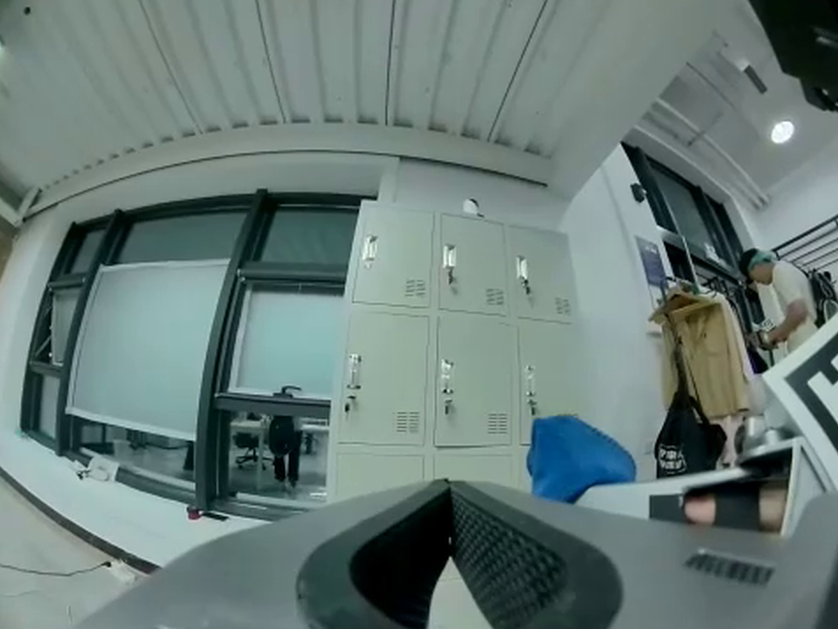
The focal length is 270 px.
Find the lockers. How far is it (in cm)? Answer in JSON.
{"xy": [449, 353], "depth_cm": 87.9}
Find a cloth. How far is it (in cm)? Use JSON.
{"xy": [576, 458], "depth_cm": 13.5}
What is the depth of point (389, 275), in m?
0.902
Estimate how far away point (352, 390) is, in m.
0.792
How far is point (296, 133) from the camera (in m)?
1.405
